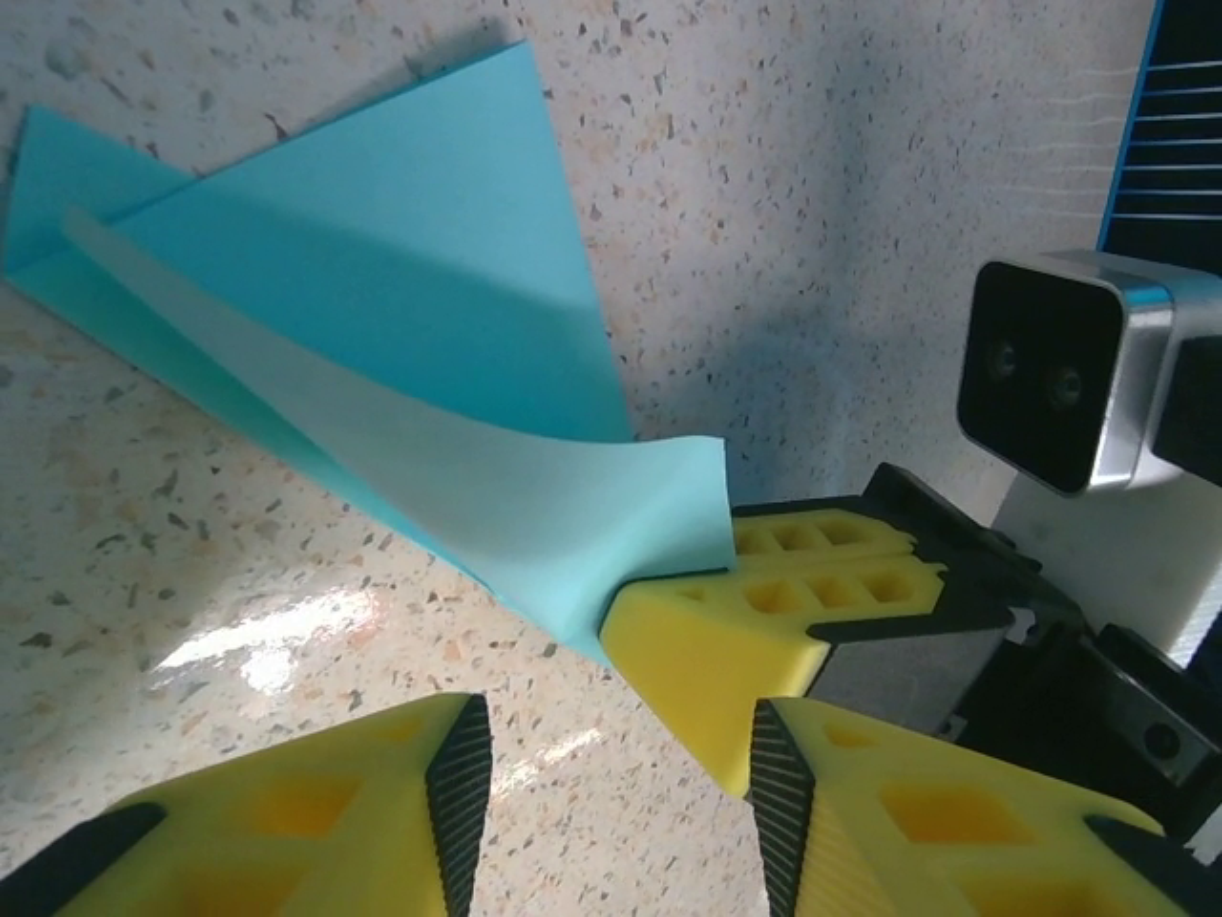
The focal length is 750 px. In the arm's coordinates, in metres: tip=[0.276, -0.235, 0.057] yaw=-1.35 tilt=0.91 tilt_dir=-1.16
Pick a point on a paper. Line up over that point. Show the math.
Paper: at (558, 520)
Where the gripper would land: (393, 607)
Gap right in the picture ≈ 0.024 m
Gap up in the picture ≈ 0.011 m
Picture right, in the arm's axes = (cos(yaw), sin(yaw)) = (cos(-1.35), sin(-1.35)) = (0.219, -0.976)
Picture up, in the arm's axes = (-sin(yaw), cos(yaw)) = (0.976, 0.219)
Move = gap right · picture right + gap up · picture up = 0.024 · (0.219, -0.976) + 0.011 · (0.976, 0.219) = (0.016, -0.021) m
Target = tip + move = (0.276, -0.235) + (0.016, -0.021) = (0.292, -0.256) m
Distance to move = √(0.016² + (-0.021)²) = 0.026 m
Lined up before moving (within 0.02 m)? 0.026 ≥ 0.02, so no
